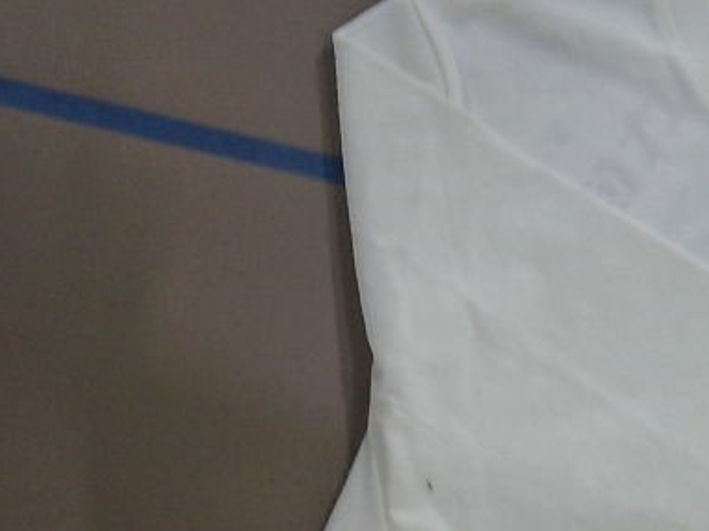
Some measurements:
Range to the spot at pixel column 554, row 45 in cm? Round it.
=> 35cm.
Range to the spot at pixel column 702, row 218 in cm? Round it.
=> 34cm.
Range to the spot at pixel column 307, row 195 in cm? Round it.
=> 32cm.
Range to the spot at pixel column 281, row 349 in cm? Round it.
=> 30cm.
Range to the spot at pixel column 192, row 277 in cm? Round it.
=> 31cm.
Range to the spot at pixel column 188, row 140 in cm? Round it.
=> 32cm.
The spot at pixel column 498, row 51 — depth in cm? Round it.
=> 34cm.
